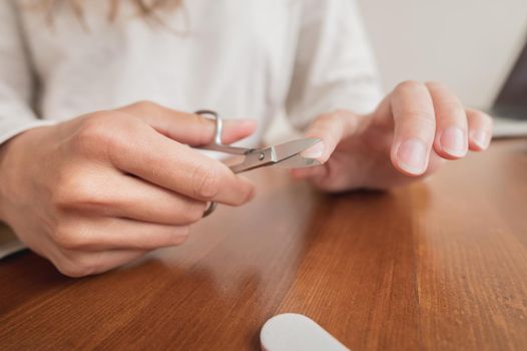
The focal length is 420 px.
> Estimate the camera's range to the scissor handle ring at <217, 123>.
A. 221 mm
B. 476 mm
A. 221 mm
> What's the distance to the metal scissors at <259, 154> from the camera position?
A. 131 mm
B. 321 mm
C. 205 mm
C. 205 mm
